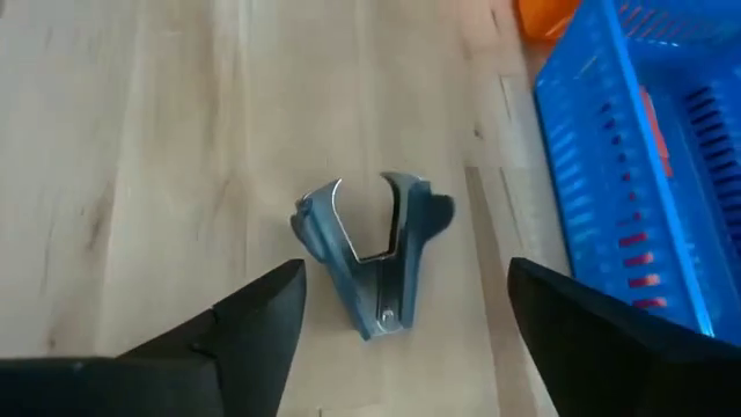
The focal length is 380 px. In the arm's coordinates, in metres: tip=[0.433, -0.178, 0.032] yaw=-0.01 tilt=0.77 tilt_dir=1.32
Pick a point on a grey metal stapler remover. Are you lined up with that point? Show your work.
Grey metal stapler remover: at (396, 285)
Going straight down, the gripper lands at: (397, 284)
Gap right in the image ≈ 0.000 m
Gap up in the image ≈ 0.000 m
Image right, in the arm's axes = (cos(yaw), sin(yaw)) = (cos(-0.01), sin(-0.01)) = (1.000, -0.010)
Image up, in the arm's axes = (-sin(yaw), cos(yaw)) = (0.010, 1.000)
Move = gap right · image right + gap up · image up = 0.000 · (1.000, -0.010) + 0.000 · (0.010, 1.000) = (0.000, 0.000) m
New position = tip + move = (0.433, -0.178) + (0.000, 0.000) = (0.433, -0.178) m
Distance to move = √(0.000² + 0.000²) = 0.000 m
Lined up (within 0.02 m)? 0.000 < 0.02, so yes
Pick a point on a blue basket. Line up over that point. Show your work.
Blue basket: at (632, 174)
Going straight down, the gripper lands at: (397, 284)
Gap right in the image ≈ 0.074 m
Gap up in the image ≈ 0.035 m
Image right, in the arm's axes = (cos(yaw), sin(yaw)) = (cos(-0.01), sin(-0.01)) = (1.000, -0.010)
Image up, in the arm's axes = (-sin(yaw), cos(yaw)) = (0.010, 1.000)
Move = gap right · image right + gap up · image up = 0.074 · (1.000, -0.010) + 0.035 · (0.010, 1.000) = (0.074, 0.034) m
New position = tip + move = (0.433, -0.178) + (0.074, 0.034) = (0.507, -0.144) m
Distance to move = √(0.074² + 0.034²) = 0.081 m
Lined up before the move (within 0.02 m)? 0.081 ≥ 0.02, so no
